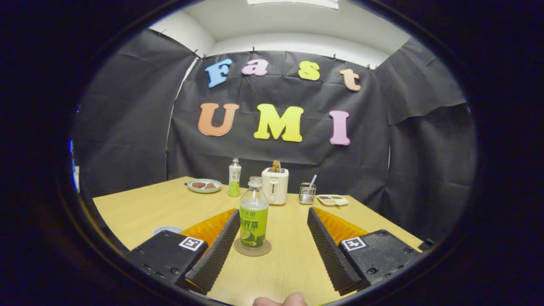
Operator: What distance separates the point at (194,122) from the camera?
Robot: About 93.4 cm
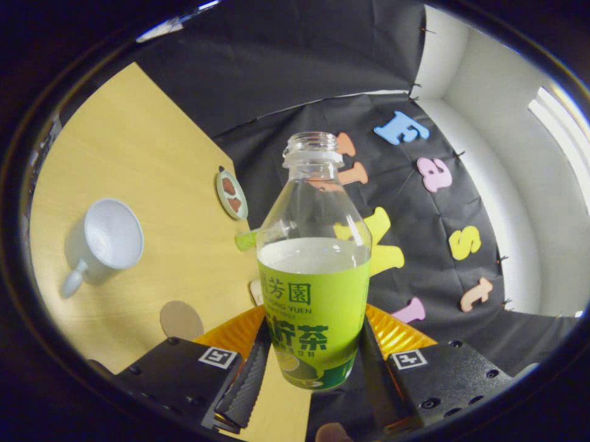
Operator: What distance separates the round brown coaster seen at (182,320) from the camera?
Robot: About 27.0 cm
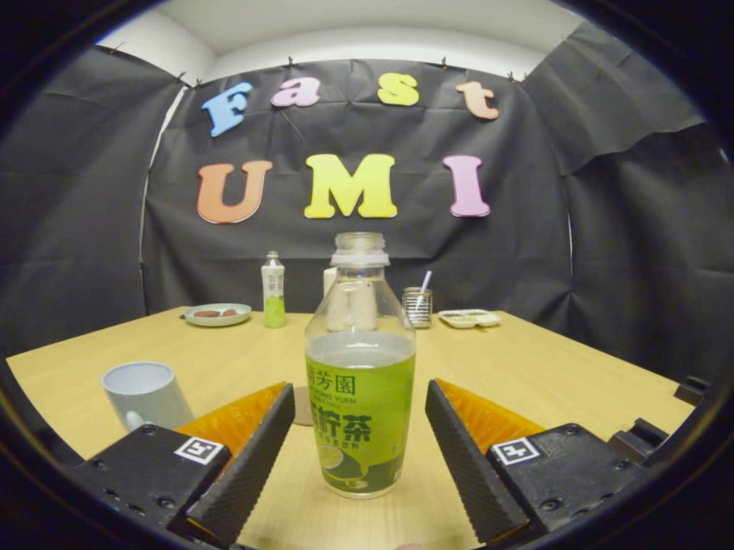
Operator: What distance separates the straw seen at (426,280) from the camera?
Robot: About 72.9 cm
